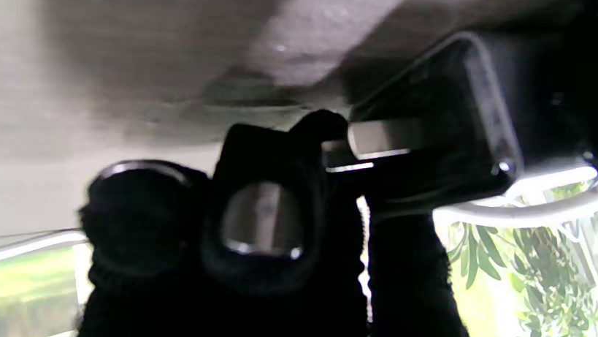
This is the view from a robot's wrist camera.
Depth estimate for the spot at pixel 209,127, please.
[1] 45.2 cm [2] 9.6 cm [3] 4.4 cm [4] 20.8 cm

2

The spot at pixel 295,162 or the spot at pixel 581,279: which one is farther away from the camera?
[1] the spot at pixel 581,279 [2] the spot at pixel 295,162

1

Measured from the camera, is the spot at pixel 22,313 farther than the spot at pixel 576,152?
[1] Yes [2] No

1

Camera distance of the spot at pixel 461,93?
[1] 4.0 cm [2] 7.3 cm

2

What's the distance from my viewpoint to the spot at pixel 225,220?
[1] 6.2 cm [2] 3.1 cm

1

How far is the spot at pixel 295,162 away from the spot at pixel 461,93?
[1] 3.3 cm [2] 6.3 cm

1

